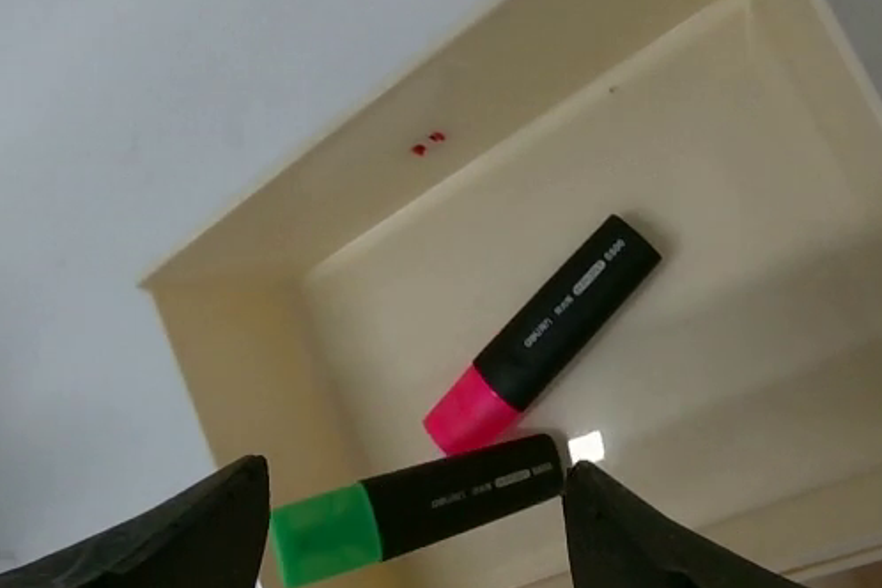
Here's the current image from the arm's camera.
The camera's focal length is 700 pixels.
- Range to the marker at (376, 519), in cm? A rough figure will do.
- around 22 cm
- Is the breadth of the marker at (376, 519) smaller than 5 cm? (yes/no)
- yes
